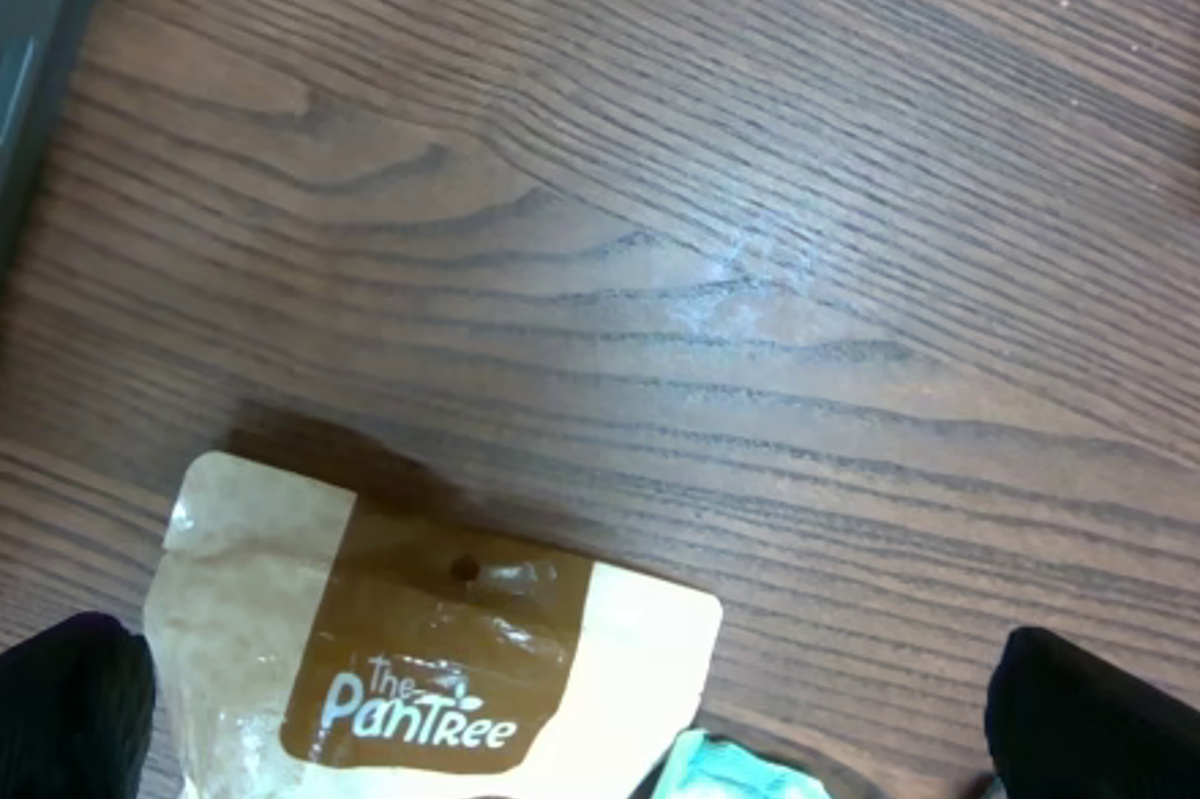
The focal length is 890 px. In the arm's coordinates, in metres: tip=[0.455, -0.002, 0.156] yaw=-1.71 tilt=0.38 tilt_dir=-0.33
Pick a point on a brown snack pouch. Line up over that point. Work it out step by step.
Brown snack pouch: at (432, 677)
Where the gripper would land: (512, 426)
Offset right in the image: about -0.021 m
Offset up in the image: about -0.060 m
Image right, in the arm's axes = (cos(yaw), sin(yaw)) = (cos(-1.71), sin(-1.71)) = (-0.139, -0.990)
Image up, in the arm's axes = (-sin(yaw), cos(yaw)) = (0.990, -0.139)
Move = offset right * image right + offset up * image up = -0.021 * (-0.139, -0.990) + (-0.060) * (0.990, -0.139) = (-0.056, 0.029) m
New position = tip + move = (0.455, -0.002) + (-0.056, 0.029) = (0.399, 0.027) m
Distance to move = sqrt((-0.056)^2 + 0.029^2) = 0.063 m
Lined up before moving (within 0.02 m)? 0.063 >= 0.02, so no
